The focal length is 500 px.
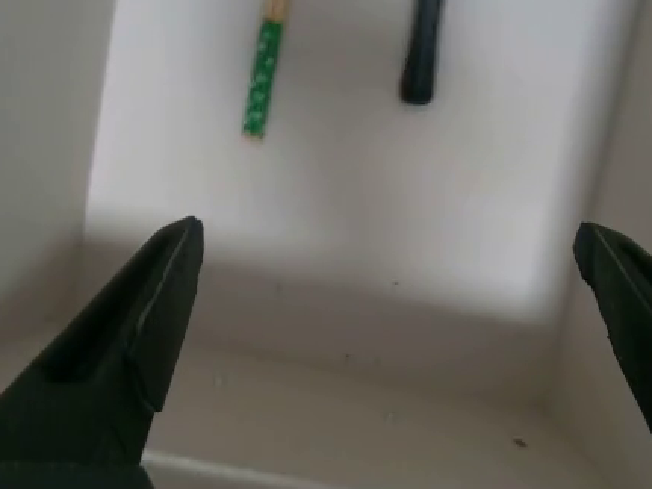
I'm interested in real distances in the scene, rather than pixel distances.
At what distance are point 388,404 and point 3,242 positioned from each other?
9.29 inches

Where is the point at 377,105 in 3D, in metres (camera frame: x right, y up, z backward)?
(0.034, 0.090, -0.319)

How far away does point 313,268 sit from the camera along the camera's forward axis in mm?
331

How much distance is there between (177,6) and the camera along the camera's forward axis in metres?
0.315

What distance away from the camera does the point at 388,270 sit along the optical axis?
329 millimetres

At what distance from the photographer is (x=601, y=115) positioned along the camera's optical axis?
315 mm

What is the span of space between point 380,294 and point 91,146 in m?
0.211

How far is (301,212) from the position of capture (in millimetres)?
327

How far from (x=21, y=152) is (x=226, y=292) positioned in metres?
0.140

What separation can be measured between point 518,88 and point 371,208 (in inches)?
4.93

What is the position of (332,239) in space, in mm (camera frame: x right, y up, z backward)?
(5, 3, -329)

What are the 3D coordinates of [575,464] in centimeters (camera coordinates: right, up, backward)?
(14.8, -13.0, -28.2)

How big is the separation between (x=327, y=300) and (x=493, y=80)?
182 millimetres

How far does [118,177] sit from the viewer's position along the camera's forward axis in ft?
1.088

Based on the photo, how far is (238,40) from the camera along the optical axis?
0.316 metres

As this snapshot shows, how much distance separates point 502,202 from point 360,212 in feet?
0.313

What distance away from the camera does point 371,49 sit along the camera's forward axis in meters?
0.316

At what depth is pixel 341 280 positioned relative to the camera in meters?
0.331
